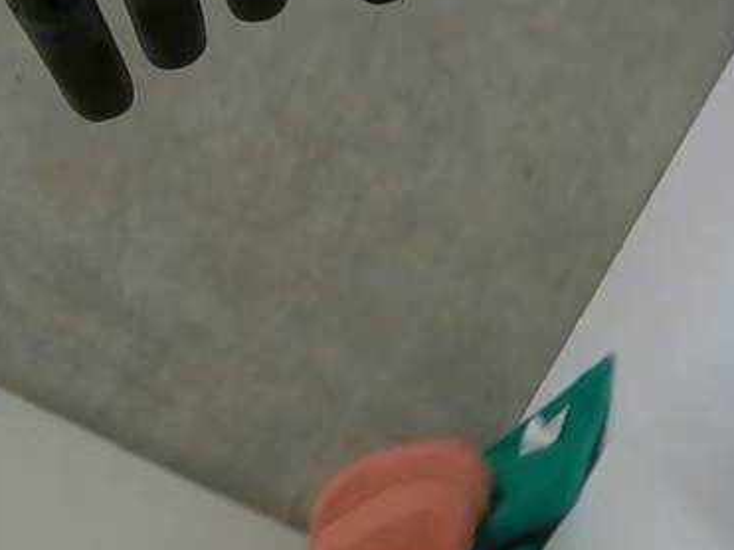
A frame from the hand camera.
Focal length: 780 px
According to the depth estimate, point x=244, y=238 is 24.9 inches from the camera.
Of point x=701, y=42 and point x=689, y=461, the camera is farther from point x=701, y=42.
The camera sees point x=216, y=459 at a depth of 26.1 inches.
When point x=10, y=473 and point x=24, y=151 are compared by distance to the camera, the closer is point x=10, y=473.
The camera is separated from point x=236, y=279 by 25.1 inches.
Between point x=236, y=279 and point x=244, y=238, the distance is 1.4 inches.
